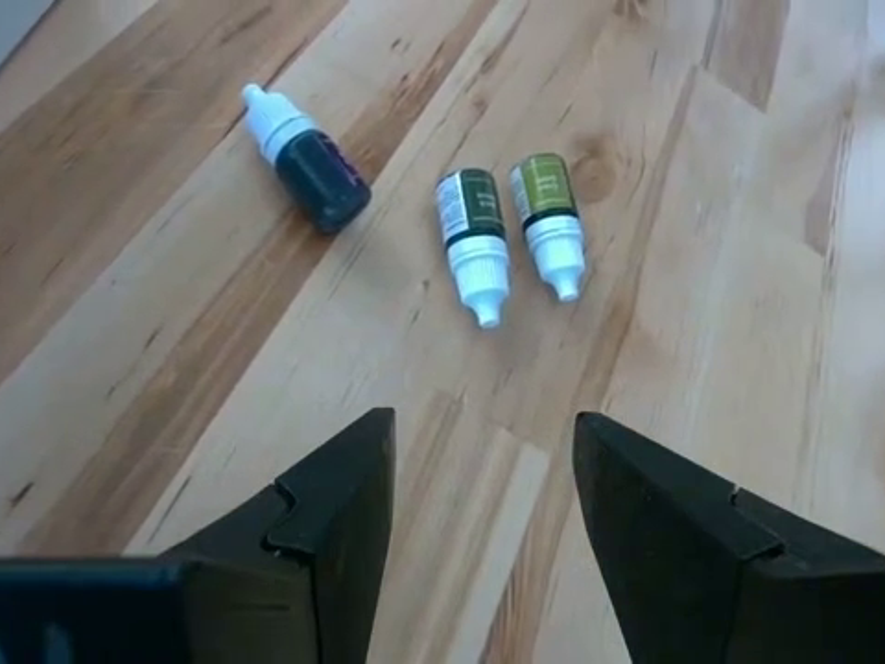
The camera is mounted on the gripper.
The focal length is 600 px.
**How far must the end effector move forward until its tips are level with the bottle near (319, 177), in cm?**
~8.0 cm

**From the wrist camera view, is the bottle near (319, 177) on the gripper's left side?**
Yes

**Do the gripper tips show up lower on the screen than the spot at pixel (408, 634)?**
No

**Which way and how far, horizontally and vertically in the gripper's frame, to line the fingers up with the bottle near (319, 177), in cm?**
Left by 4.6 cm and up by 4.0 cm

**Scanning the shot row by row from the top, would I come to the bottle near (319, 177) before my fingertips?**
Yes

